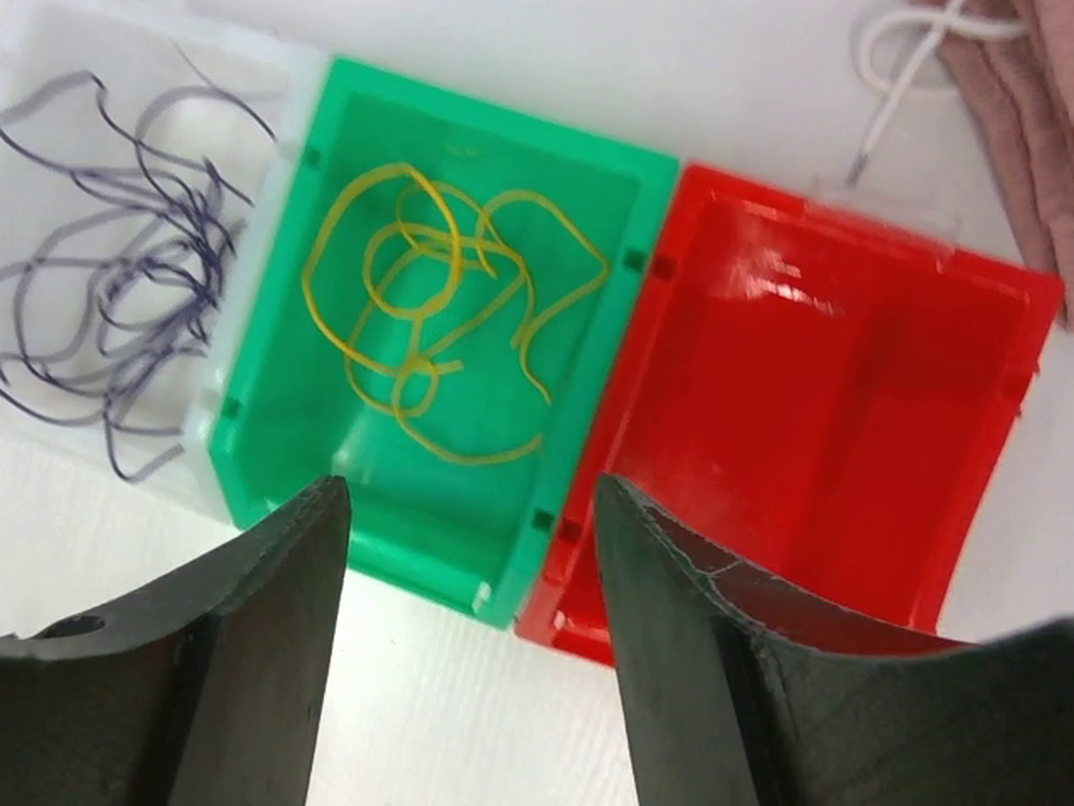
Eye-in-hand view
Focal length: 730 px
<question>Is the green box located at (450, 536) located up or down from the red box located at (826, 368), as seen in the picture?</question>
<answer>down</answer>
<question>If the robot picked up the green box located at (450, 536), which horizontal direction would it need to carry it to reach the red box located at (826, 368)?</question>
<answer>right</answer>
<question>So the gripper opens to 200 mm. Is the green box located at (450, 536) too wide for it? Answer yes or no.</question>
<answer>no</answer>
